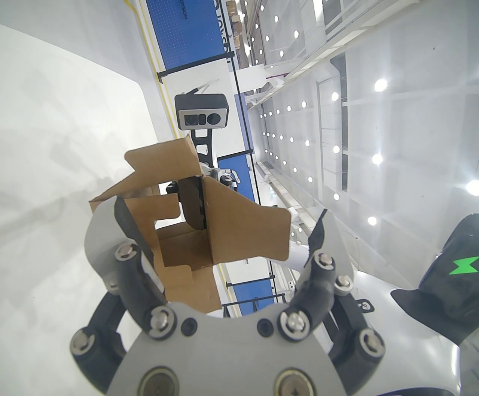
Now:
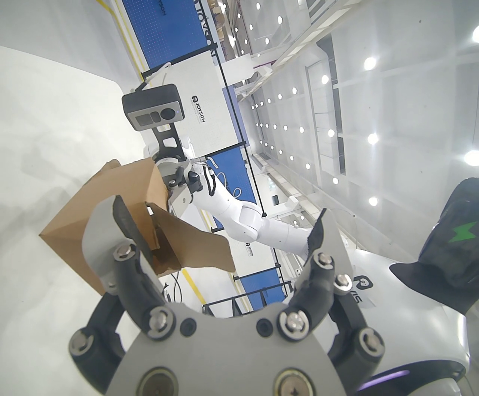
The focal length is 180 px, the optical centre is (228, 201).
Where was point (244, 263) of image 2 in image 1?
[239, 270]
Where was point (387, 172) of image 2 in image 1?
[389, 193]
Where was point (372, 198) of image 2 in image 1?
[372, 218]
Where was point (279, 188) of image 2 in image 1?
[279, 198]
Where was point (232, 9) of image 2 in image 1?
[251, 19]
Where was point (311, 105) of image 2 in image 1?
[319, 120]
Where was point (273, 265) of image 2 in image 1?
[267, 275]
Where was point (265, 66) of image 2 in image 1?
[278, 78]
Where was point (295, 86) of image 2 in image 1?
[304, 99]
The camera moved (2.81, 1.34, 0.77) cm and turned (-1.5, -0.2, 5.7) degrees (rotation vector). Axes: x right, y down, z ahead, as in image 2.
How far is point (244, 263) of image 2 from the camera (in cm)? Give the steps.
Same point in image 1: (239, 270)
Lens distortion: small
With the camera's turn undone = (239, 270) rotated by (1.5, 0.2, -5.7) degrees = (246, 263)
Disparity in x = 246 - 244 = 2 px, too small to triangulate
Depth by eye ≈ 366.9 cm
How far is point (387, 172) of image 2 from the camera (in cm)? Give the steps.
Same point in image 1: (389, 193)
Lens distortion: too large to triangulate
Depth by eye ≈ 358.7 cm
